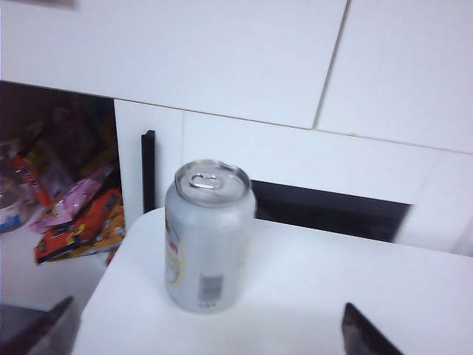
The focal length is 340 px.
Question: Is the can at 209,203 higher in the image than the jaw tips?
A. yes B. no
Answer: A. yes

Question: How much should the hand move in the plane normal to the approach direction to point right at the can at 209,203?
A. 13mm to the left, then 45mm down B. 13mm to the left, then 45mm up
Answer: A. 13mm to the left, then 45mm down

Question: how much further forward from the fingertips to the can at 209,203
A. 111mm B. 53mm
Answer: A. 111mm

